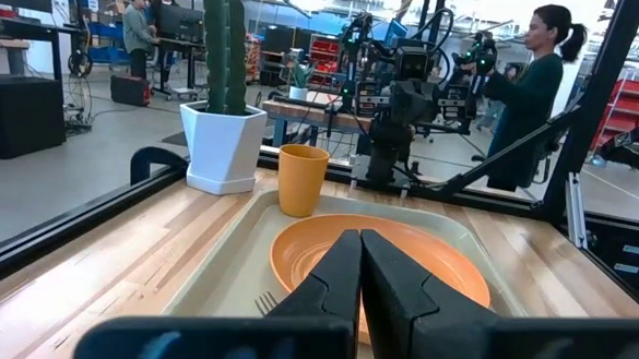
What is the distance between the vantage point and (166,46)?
430.9 centimetres

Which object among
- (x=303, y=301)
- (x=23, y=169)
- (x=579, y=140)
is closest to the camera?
(x=303, y=301)

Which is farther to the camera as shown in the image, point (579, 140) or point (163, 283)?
point (579, 140)

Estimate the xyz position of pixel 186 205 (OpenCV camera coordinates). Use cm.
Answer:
(-20.7, 4.1, 55.5)

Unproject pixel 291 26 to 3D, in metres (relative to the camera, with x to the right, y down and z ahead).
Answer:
(-0.316, -1.713, 3.990)

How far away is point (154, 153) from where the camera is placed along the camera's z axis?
0.64 metres

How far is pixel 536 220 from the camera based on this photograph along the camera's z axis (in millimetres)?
716

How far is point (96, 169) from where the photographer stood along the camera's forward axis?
2683 mm

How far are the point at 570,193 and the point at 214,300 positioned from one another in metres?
0.69

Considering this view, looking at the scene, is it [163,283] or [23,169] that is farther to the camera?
[23,169]

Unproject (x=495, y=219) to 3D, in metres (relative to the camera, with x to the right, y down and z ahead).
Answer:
(0.350, 0.080, 0.690)

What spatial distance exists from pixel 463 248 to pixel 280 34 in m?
3.95

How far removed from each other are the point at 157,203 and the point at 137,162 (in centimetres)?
13.3

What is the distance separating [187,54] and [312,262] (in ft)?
15.54

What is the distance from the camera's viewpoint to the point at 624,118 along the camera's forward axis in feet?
13.56

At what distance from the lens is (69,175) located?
253.2 centimetres

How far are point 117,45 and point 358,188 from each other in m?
4.74

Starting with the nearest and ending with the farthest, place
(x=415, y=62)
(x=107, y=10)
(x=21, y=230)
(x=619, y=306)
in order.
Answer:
1. (x=619, y=306)
2. (x=415, y=62)
3. (x=21, y=230)
4. (x=107, y=10)

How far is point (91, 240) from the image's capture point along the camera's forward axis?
1.410 feet

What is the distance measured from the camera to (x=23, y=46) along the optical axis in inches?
119.99

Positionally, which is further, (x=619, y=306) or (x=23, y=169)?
(x=23, y=169)

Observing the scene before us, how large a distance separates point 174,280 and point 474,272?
0.35 m

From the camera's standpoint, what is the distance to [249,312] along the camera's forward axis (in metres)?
0.35
